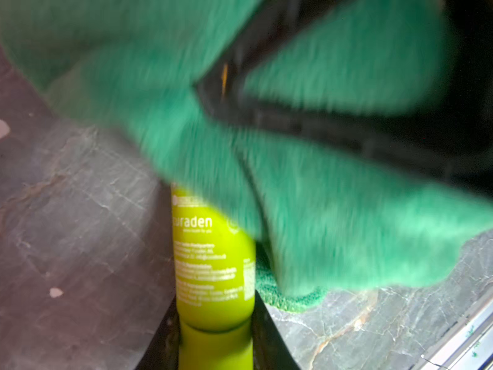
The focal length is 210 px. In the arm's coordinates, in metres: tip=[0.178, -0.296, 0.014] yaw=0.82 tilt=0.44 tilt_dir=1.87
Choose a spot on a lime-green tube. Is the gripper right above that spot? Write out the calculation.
Lime-green tube: pixel (213, 247)
Spot straight below the gripper: (216, 300)
Offset right in the image ≈ -0.005 m
Offset up in the image ≈ 0.032 m
Image right, in the arm's axes = (cos(yaw), sin(yaw)) = (cos(0.82), sin(0.82)) = (0.682, 0.731)
Image up, in the arm's axes = (-sin(yaw), cos(yaw)) = (-0.731, 0.682)
Move = offset right × image right + offset up × image up = -0.005 × (0.682, 0.731) + 0.032 × (-0.731, 0.682) = (-0.027, 0.018) m
New position = tip + move = (0.178, -0.296) + (-0.027, 0.018) = (0.151, -0.278) m
Length of the move = √((-0.027)² + 0.018²) = 0.032 m
Lined up (within 0.02 m)? 0.032 ≥ 0.02, so no
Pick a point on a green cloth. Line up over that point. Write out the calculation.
Green cloth: pixel (400, 224)
Spot straight below the gripper: (216, 300)
Offset right in the image ≈ 0.052 m
Offset up in the image ≈ 0.041 m
Image right, in the arm's axes = (cos(yaw), sin(yaw)) = (cos(0.82), sin(0.82)) = (0.682, 0.731)
Image up, in the arm's axes = (-sin(yaw), cos(yaw)) = (-0.731, 0.682)
Move = offset right × image right + offset up × image up = 0.052 × (0.682, 0.731) + 0.041 × (-0.731, 0.682) = (0.005, 0.066) m
New position = tip + move = (0.178, -0.296) + (0.005, 0.066) = (0.183, -0.230) m
Length of the move = √(0.005² + 0.066²) = 0.066 m
Already lined up (within 0.02 m)? 0.066 ≥ 0.02, so no
